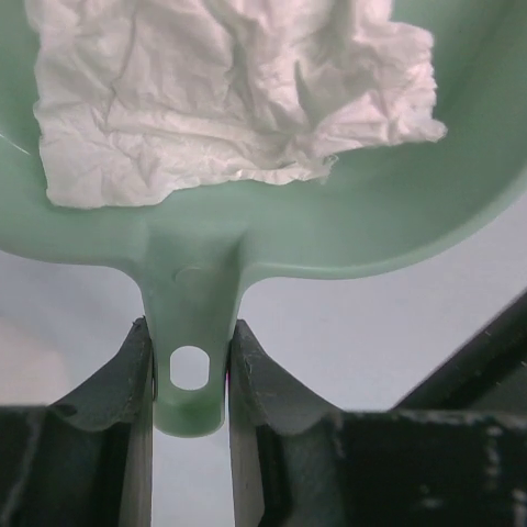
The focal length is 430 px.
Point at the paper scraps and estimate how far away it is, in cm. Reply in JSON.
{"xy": [220, 99], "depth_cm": 11.1}
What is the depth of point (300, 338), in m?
0.359
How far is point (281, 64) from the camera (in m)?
0.104
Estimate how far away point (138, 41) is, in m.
0.102
